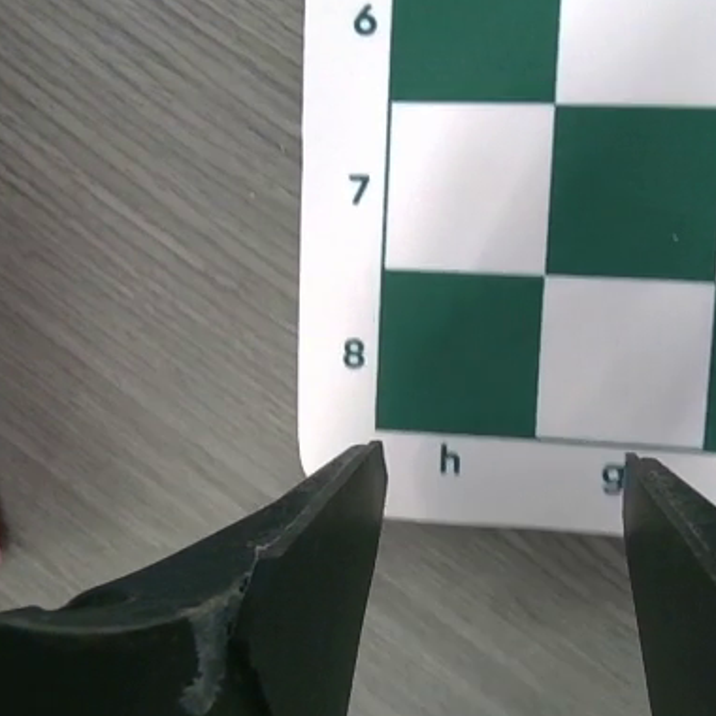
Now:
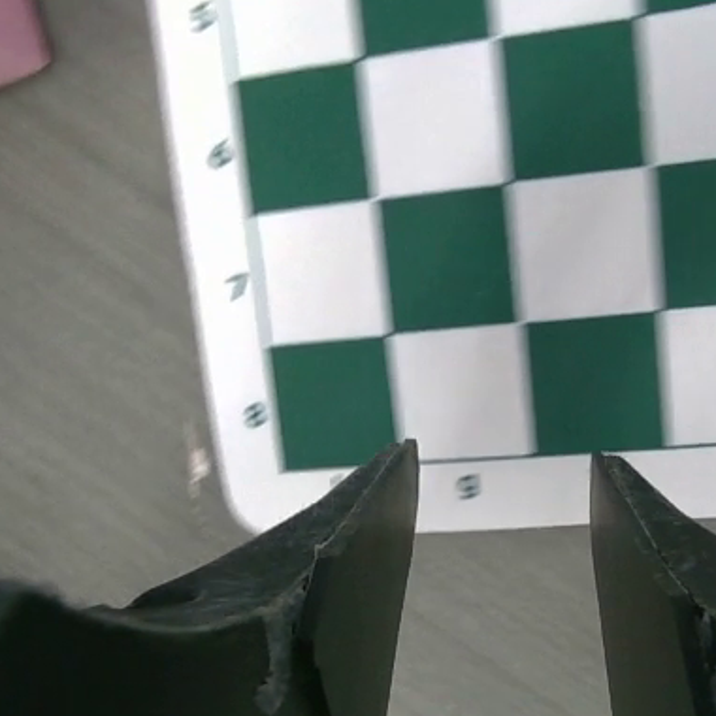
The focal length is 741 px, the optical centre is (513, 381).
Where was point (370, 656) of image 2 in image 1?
on the gripper
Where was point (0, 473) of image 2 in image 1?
out of view
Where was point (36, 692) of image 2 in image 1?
on the gripper
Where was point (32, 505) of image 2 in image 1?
out of view
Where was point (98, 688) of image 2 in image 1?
on the gripper
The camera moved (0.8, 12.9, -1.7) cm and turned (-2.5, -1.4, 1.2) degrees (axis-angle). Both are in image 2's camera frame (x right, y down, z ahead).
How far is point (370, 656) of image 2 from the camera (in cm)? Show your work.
In image 1: it moves with the camera, so can't triangulate
Depth by eye ≈ 10.7 cm
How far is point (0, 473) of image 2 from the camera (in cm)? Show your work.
In image 1: out of view, so can't triangulate
Depth by eye ≈ 23.1 cm
